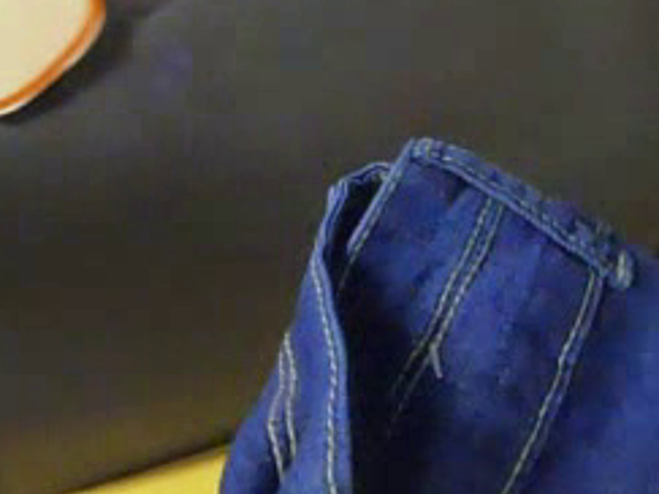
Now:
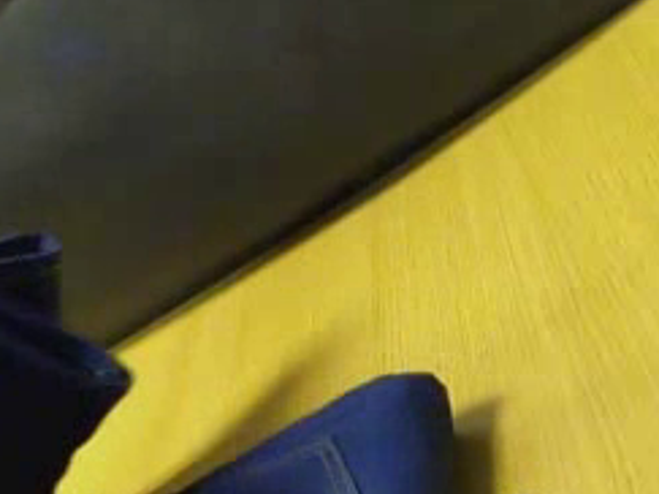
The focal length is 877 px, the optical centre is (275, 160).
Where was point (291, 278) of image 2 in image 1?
hidden
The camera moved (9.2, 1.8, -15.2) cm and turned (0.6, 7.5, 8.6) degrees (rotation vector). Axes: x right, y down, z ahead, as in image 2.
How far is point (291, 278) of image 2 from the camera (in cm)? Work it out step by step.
Same point in image 1: hidden, so can't triangulate
Depth by eye: about 69.2 cm
